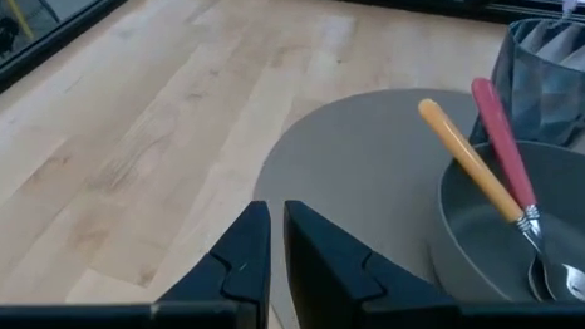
### Is the long pink utensil at (488, 103) leftwards compared to the claw?
1. No 2. Yes
1

### how far forward must the claw go to be level with the long pink utensil at (488, 103)
1. 7.3in 2. 4.5in
1

